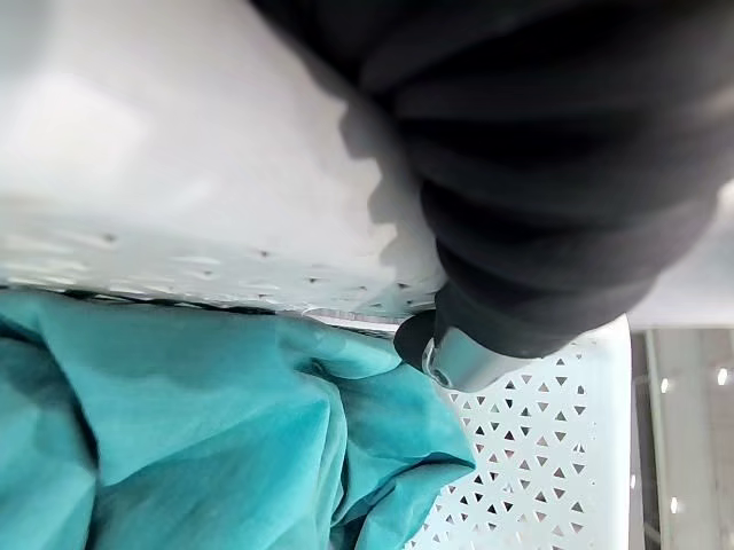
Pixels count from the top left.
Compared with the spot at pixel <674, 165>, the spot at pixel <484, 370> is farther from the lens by 0.053 metres.
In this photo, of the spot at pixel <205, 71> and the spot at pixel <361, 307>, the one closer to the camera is the spot at pixel <205, 71>.
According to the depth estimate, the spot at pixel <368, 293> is 0.097 metres from the camera.
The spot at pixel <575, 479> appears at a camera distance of 0.175 metres.
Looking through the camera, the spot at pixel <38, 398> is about 0.085 metres away.
